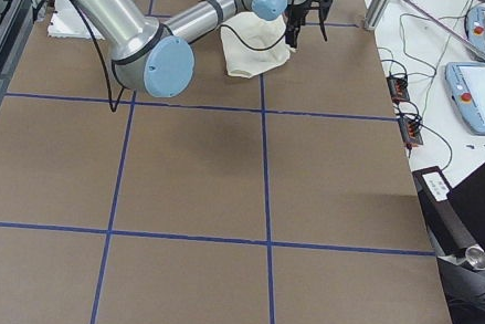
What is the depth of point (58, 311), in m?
0.92
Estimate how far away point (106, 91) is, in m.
1.28
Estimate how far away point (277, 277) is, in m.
0.96
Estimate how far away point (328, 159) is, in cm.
114.7
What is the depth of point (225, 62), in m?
1.33
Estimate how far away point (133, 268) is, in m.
0.97
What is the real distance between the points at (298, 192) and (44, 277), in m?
0.67
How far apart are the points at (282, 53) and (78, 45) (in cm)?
67.4
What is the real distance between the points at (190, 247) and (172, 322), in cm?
17.1
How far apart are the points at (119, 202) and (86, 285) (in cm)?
21.2
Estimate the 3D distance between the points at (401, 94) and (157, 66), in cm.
99.7
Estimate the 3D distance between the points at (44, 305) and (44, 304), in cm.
0.2
